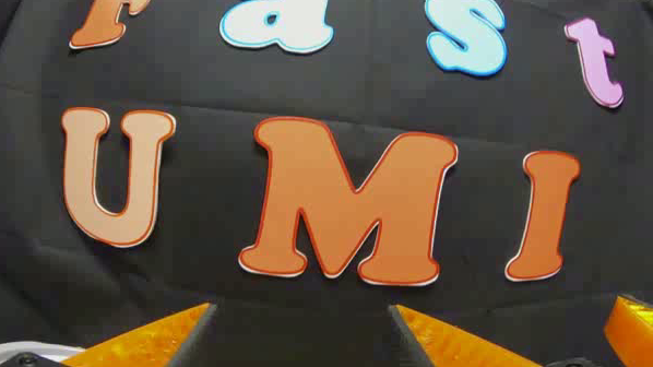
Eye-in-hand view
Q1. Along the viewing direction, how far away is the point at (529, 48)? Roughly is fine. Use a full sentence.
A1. Measured from the camera, the point at (529, 48) is 59 cm away.

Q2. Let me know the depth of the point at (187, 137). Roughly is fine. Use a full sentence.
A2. The distance from the camera to the point at (187, 137) is 54 cm.

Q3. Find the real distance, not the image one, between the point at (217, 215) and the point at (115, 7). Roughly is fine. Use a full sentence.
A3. The point at (217, 215) and the point at (115, 7) sit about 60 cm from each other.

